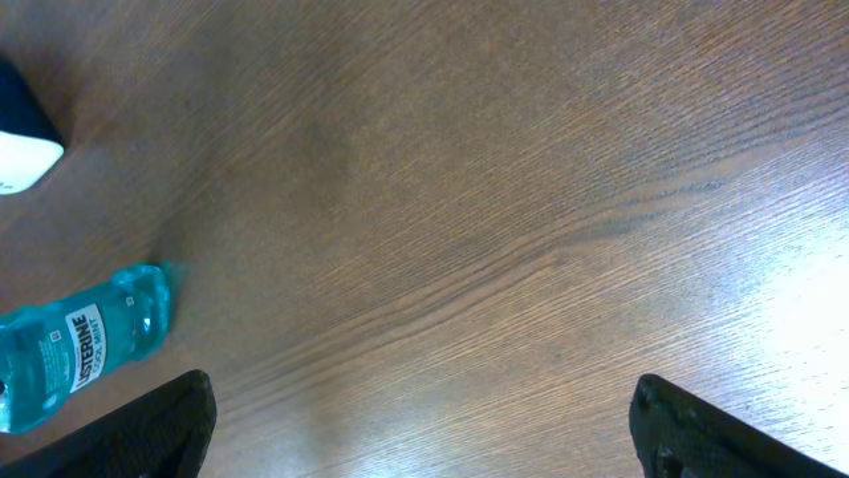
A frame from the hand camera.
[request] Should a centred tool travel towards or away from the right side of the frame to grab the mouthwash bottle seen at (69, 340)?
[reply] away from
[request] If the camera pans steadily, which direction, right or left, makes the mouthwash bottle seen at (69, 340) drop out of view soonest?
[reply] right
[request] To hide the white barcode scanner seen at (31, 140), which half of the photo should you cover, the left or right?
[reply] left
